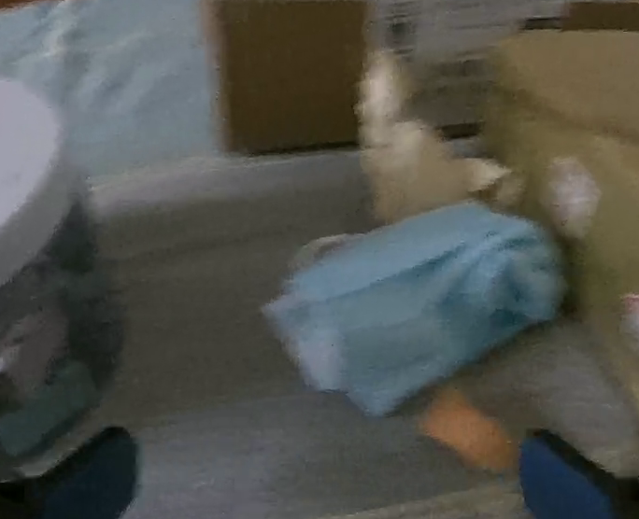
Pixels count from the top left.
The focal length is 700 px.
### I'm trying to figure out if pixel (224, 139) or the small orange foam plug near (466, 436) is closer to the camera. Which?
the small orange foam plug near (466, 436)

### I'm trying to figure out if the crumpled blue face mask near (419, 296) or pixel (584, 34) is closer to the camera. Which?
the crumpled blue face mask near (419, 296)

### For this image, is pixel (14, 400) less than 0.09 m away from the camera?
No

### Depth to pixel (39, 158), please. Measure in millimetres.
155 mm, roughly.

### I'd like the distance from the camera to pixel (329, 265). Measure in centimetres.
Maybe 17.5 cm.

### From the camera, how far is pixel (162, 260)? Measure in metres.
0.230 m, roughly.

